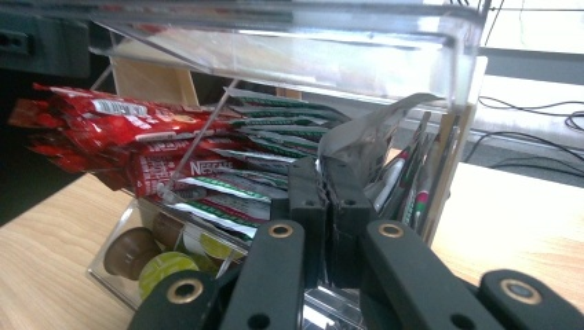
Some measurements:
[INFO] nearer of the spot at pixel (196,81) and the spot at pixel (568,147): the spot at pixel (196,81)
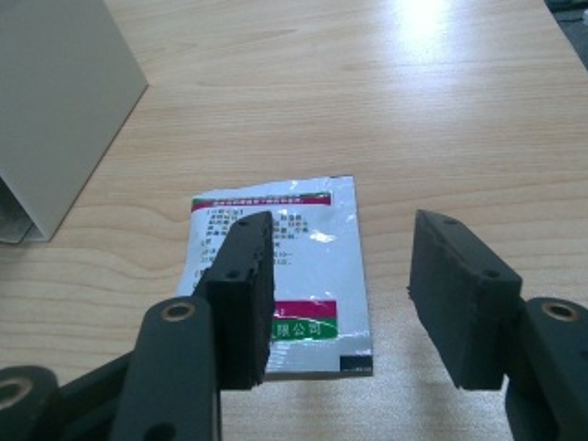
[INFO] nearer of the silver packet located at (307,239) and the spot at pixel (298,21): the silver packet located at (307,239)
